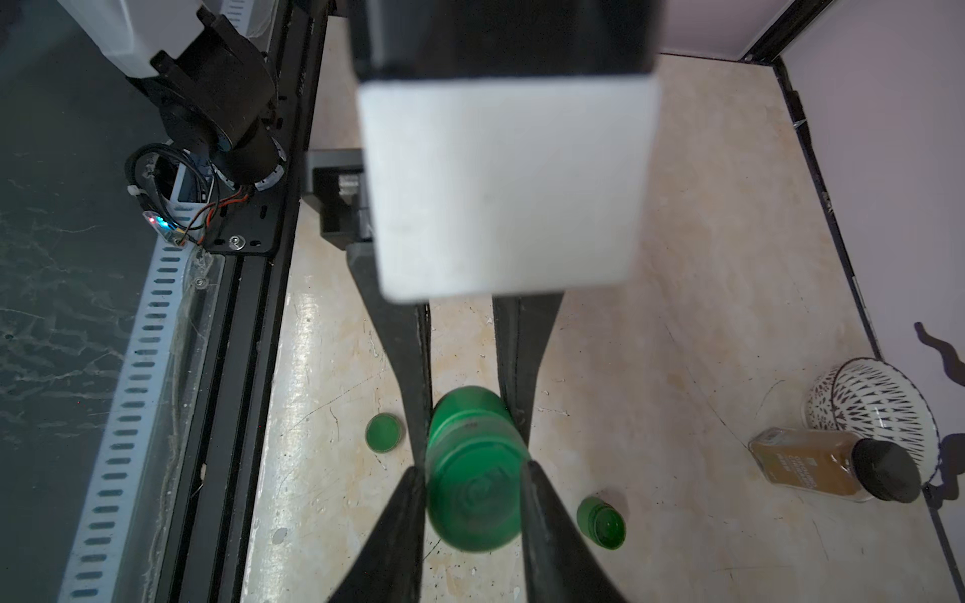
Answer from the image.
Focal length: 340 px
Suppose both were swapped for identical balls at the same spots. Which ball would appear tinier, the lid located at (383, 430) or the green jar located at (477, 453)? the lid
With one ping from a sonar on the camera, would it pick up the echo off the lid before the one off the green jar? no
